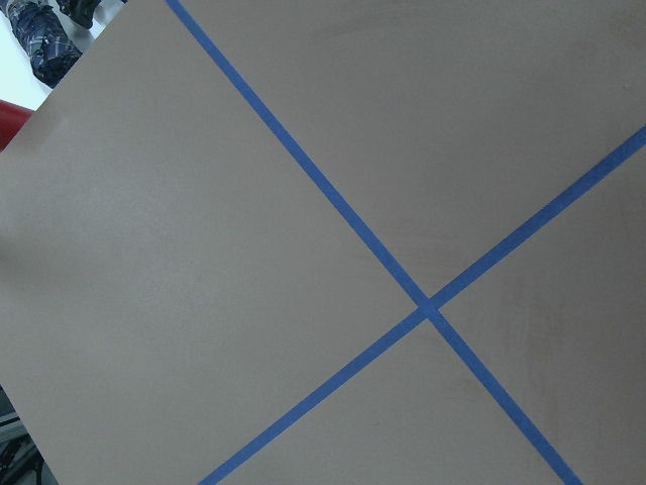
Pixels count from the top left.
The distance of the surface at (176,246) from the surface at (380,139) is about 8.2 inches.
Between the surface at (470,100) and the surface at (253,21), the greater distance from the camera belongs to the surface at (253,21).
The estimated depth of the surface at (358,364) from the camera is 14.9 inches.
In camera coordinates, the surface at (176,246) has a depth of 17.1 inches.
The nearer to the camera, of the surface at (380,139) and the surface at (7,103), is the surface at (380,139).
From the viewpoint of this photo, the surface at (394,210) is 14.7 inches away.
